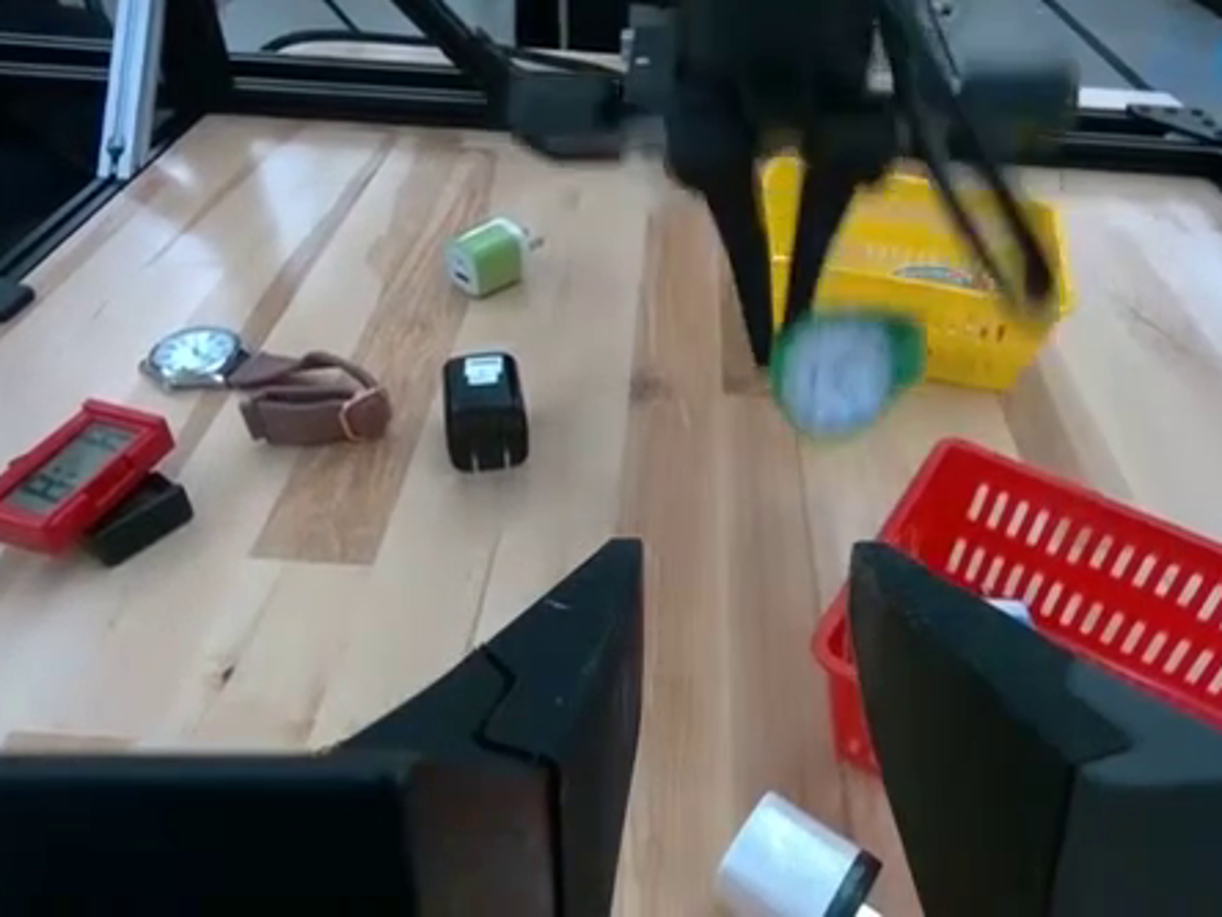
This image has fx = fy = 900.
Exceeds 0.03 meters in width: the brown strap at (298, 411)? True or false? True
